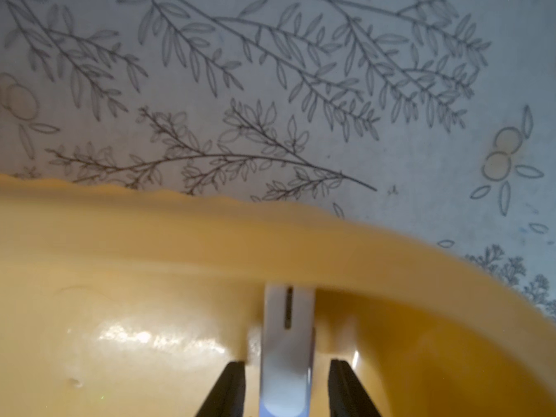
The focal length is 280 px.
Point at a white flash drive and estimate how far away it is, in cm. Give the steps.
Pixel: (287, 356)
Opposite edges: (260, 363), (312, 366)
Size in the image = sqrt((312 - 260)^2 + (366 - 363)^2) = 52 px
True size: about 1.7 cm
Depth = focal length * true size / size in the image = 280 * 1.7 / 52 = 9.2 cm
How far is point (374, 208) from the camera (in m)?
0.094
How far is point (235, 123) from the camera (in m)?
0.086
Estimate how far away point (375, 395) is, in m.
0.107
